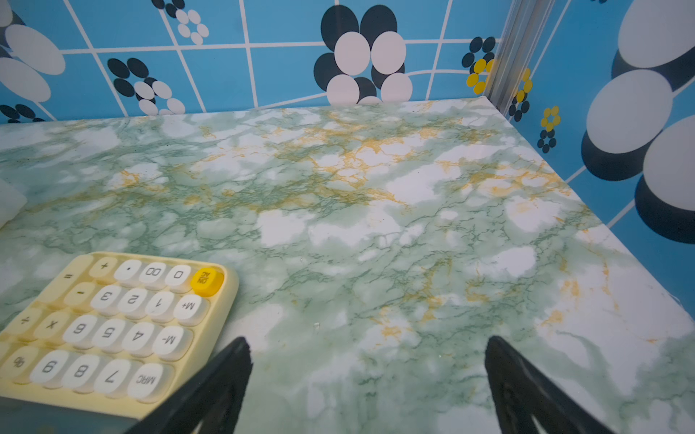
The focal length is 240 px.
[INFO] measured depth of point (514, 246): 0.213 metres
[INFO] larger camera distance point (294, 411) or point (458, 209): point (458, 209)
[INFO] distance from camera to point (211, 156): 0.294 metres
